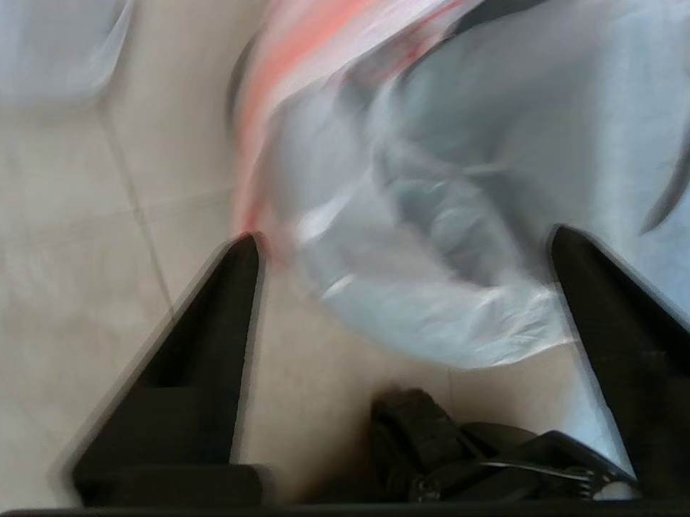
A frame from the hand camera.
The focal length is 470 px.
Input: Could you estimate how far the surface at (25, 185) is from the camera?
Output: That's 38.8 centimetres.
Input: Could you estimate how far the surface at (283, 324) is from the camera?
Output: That's 51.5 centimetres.
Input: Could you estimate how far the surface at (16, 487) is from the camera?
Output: That's 45.6 centimetres.
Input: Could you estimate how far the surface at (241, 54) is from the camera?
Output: That's 42.3 centimetres.
